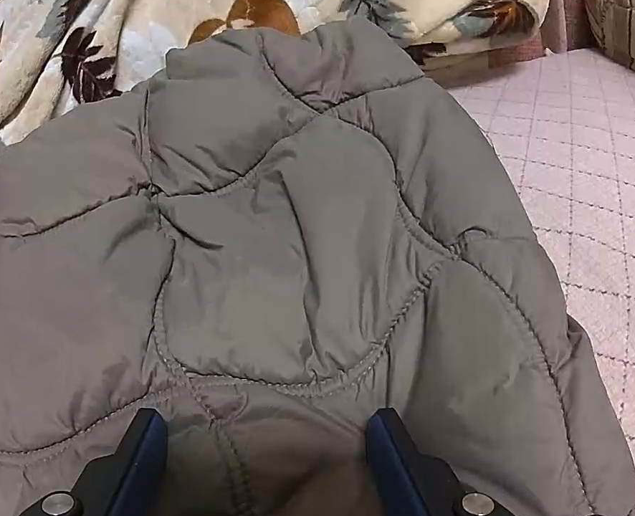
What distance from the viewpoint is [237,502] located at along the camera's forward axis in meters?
0.097

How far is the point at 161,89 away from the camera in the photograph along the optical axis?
0.190 metres

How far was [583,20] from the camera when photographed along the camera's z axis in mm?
421

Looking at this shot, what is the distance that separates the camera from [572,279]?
0.200 meters

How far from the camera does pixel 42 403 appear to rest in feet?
0.356

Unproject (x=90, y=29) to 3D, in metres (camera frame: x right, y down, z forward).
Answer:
(-0.205, -0.225, 0.337)

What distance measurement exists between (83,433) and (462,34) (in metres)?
0.397

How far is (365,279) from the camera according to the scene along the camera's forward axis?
0.131 m

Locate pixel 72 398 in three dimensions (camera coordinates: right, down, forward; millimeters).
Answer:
(-72, 41, 110)

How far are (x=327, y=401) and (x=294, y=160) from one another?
89mm

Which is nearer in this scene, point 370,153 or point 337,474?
point 337,474

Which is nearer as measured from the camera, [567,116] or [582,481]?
[582,481]

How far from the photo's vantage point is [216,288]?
13.5cm

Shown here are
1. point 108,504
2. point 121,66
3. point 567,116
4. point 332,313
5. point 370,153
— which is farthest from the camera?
point 121,66

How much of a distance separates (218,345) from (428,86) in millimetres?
135

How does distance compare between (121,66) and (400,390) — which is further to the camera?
(121,66)

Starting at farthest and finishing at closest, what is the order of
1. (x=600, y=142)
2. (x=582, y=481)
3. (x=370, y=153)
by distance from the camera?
(x=600, y=142)
(x=370, y=153)
(x=582, y=481)

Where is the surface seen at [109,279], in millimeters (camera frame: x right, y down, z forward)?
(-71, 6, 138)

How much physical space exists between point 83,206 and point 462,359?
15.5 cm

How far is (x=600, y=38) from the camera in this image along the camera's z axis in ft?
1.337

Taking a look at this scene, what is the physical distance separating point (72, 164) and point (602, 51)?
0.574 metres

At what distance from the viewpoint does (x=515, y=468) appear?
0.306 ft

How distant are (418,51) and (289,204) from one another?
0.290 meters
